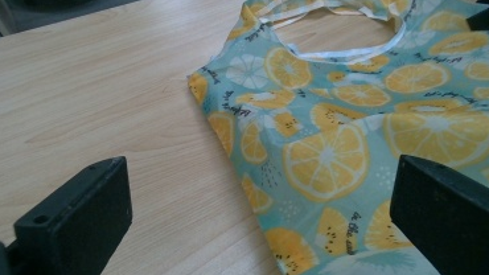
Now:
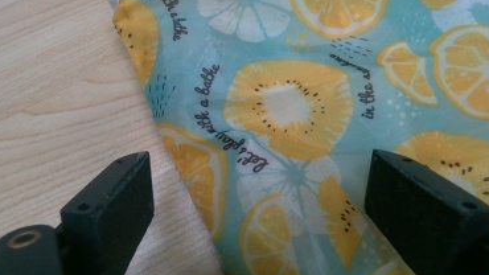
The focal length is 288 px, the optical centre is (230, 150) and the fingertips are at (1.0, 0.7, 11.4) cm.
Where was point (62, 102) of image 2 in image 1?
[150, 145]
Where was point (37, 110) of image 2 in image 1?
[136, 149]
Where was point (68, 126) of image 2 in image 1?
[153, 156]
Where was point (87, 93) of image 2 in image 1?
[163, 141]
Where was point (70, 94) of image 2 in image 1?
[153, 142]
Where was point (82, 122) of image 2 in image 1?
[160, 154]
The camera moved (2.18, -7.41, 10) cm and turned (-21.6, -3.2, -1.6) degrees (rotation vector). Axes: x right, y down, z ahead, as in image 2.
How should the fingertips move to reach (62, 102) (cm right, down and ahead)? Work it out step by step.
Same point in image 1: (150, 145)
Lens distortion: small
With the camera's turn undone = (150, 145) rotated by (21.6, 3.2, 1.6) degrees = (163, 29)
Shift in x = 163 − 62 = 101 px
Pixels from centre = 163 − 230 = -67 px
Depth = (focal length × move right − pixels from centre × move ahead) ÷ shift = (288 × 2.18 − (-67) × 10) ÷ 101 = (627.84 − (-670)) ÷ 101 = 1297.84 ÷ 101 = 12.8 cm
Right of the camera = (x − centre x) × depth ÷ focal length = (62 − 230) × 12.8 ÷ 288 = -7.5 cm
Down from the camera = (y − centre y) × depth ÷ focal length = (102 − 150) × 12.8 ÷ 288 = -2.1 cm
From the fingertips = (right, down, depth) − fingertips = (-7.5, -2.1, 12.8) − (1.0, 0.7, 11.4) = (-8.5, -2.8, 1.4) cm
Is that point where the fingertips would close? no
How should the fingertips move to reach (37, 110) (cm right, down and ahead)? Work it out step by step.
Same point in image 1: (136, 149)
Lens distortion: small
With the camera's turn undone = (136, 149) rotated by (21.6, 3.2, 1.6) degrees = (149, 33)
Shift in x = 149 − 37 = 112 px
Pixels from centre = 149 − 230 = -81 px
Depth = (focal length × move right − pixels from centre × move ahead) ÷ shift = (288 × 2.18 − (-81) × 10) ÷ 112 = (627.84 − (-810)) ÷ 112 = 1437.84 ÷ 112 = 12.8 cm
Right of the camera = (x − centre x) × depth ÷ focal length = (37 − 230) × 12.8 ÷ 288 = -8.6 cm
Down from the camera = (y − centre y) × depth ÷ focal length = (110 − 150) × 12.8 ÷ 288 = -1.8 cm
From the fingertips = (right, down, depth) − fingertips = (-8.6, -1.8, 12.8) − (1.0, 0.7, 11.4) = (-9.6, -2.5, 1.4) cm
Is that point where the fingertips would close? no
